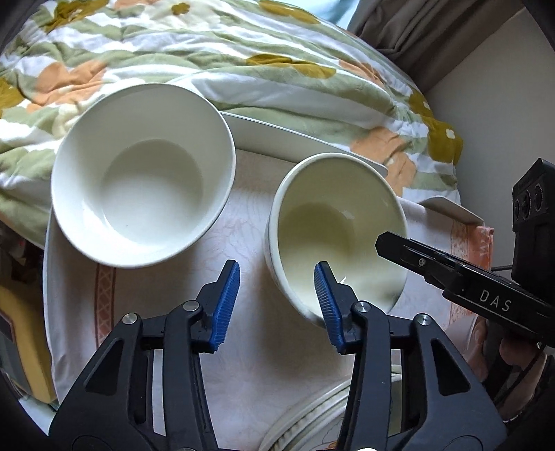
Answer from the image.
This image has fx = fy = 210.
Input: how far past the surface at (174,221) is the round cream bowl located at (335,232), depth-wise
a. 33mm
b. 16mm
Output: a.
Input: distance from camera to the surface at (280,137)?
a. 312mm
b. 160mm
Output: b.
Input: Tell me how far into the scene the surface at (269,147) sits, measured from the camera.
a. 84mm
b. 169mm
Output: b.
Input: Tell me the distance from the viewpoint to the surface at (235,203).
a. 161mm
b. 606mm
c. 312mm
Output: a.
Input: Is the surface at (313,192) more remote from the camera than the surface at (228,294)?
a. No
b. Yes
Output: b.
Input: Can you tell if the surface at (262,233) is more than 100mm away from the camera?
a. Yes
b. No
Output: a.
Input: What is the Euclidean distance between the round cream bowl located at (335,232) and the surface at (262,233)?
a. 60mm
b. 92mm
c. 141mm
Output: a.
